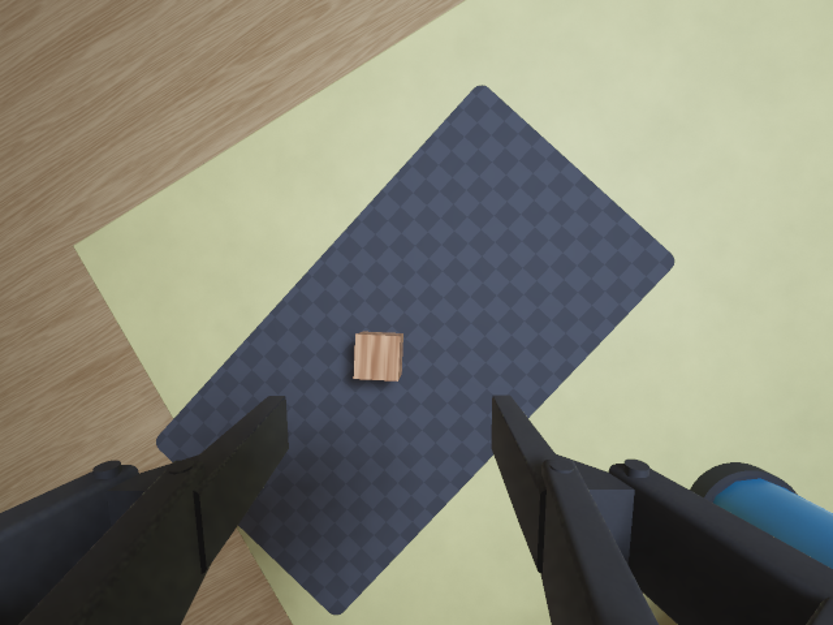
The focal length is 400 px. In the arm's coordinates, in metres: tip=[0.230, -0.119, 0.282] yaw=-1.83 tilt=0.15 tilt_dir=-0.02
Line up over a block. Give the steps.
Block: pixel (378, 356)
Spot straight below the gripper: (417, 348)
Offset right in the picture ≈ -0.032 m
Offset up in the picture ≈ -0.002 m
Picture right, in the arm's axes = (cos(yaw), sin(yaw)) = (cos(-1.83), sin(-1.83)) = (-0.256, -0.967)
Picture up, in the arm's axes = (-sin(yaw), cos(yaw)) = (0.967, -0.256)
Move = offset right × picture right + offset up × picture up = -0.032 × (-0.256, -0.967) + (-0.002) × (0.967, -0.256) = (0.006, 0.031) m
New position = tip + move = (0.230, -0.119) + (0.006, 0.031) = (0.236, -0.088) m
Distance to move = √(0.006² + 0.031²) = 0.032 m
Lined up before moving (within 0.02 m)? 0.032 ≥ 0.02, so no
